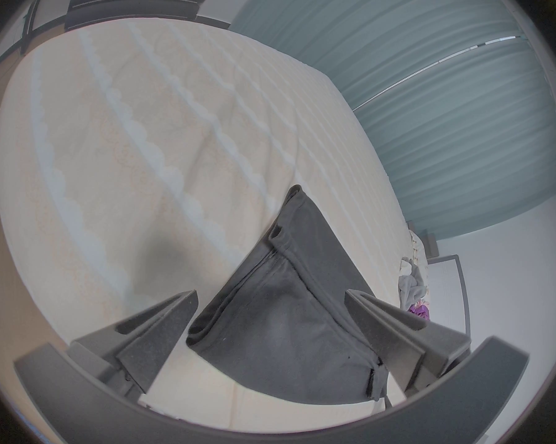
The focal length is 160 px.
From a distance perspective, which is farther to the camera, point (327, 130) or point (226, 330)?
point (327, 130)

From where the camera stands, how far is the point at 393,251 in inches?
22.44

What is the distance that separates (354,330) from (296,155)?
1.027 feet

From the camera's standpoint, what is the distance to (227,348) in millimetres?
105

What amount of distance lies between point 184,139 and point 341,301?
0.290 metres

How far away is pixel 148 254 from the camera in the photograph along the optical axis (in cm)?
9.0

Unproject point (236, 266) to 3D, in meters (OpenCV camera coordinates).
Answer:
(-0.036, 0.040, 0.137)

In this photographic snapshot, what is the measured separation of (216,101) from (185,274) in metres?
0.198

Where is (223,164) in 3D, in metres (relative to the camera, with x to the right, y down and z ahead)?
(-0.054, -0.058, 0.150)

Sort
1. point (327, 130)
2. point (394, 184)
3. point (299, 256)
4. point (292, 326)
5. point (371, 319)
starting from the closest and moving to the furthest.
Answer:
1. point (371, 319)
2. point (292, 326)
3. point (299, 256)
4. point (327, 130)
5. point (394, 184)

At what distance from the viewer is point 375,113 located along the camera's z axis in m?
1.084

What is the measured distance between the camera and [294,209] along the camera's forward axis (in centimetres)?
19.8

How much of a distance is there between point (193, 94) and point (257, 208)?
0.156 m

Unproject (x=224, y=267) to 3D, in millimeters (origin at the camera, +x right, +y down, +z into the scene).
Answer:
(-45, 39, 129)

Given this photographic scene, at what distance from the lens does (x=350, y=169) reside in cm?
41.2

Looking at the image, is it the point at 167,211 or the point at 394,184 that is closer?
the point at 167,211

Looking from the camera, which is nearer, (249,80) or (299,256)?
(299,256)

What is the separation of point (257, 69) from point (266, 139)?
8.67 inches

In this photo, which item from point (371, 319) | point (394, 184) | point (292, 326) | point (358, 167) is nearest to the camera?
point (371, 319)

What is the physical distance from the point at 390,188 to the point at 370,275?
0.894m

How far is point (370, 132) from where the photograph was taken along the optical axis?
3.979 ft

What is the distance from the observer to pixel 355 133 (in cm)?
67.5

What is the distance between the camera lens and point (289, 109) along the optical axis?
28.1 centimetres
